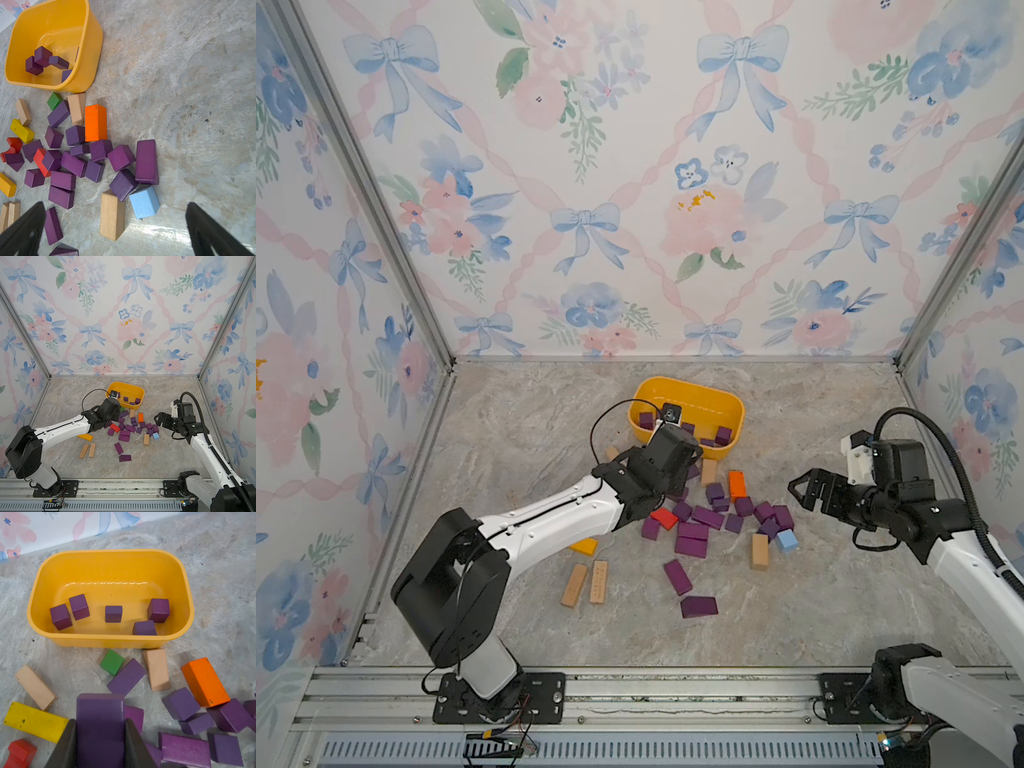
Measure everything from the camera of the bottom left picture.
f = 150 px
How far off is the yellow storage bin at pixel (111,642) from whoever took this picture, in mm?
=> Around 217 millimetres
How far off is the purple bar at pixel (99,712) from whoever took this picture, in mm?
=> Around 82 millimetres
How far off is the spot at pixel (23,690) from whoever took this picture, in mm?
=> Around 213 millimetres
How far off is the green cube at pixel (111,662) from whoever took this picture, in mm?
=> Around 235 millimetres
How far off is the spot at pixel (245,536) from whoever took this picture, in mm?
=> Around 407 millimetres
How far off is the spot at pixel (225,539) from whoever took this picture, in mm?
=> Around 399 millimetres
